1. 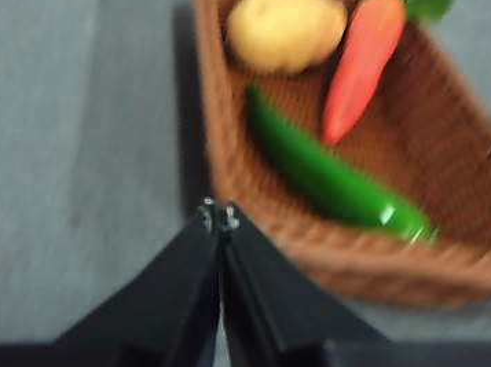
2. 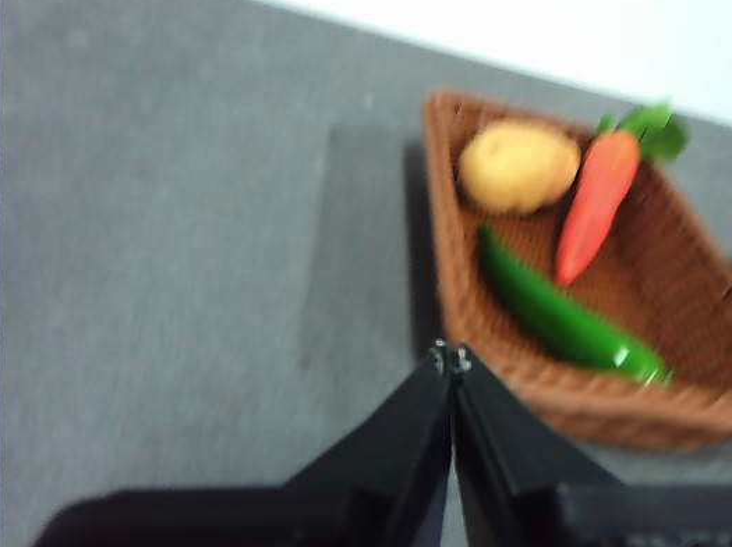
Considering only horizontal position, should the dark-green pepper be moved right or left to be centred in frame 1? left
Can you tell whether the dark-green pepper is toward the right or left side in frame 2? right
